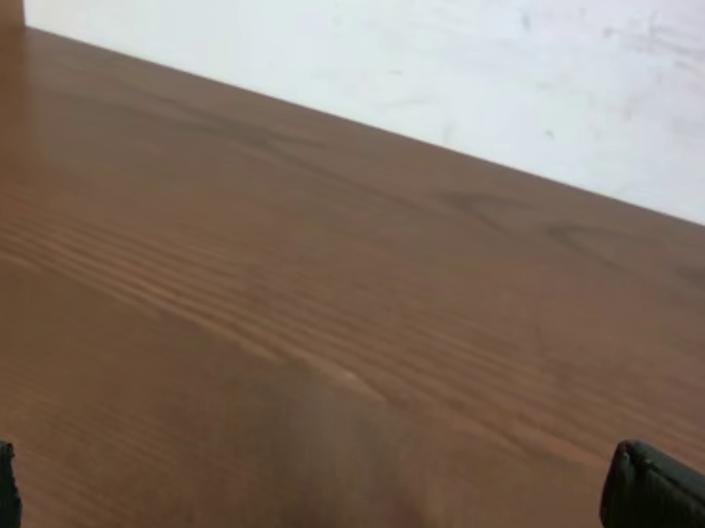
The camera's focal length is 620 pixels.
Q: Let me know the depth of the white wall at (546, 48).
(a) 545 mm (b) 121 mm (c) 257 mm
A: a
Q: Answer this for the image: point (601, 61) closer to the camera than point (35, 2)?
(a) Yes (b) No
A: a
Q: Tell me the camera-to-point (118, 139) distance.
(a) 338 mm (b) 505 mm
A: b
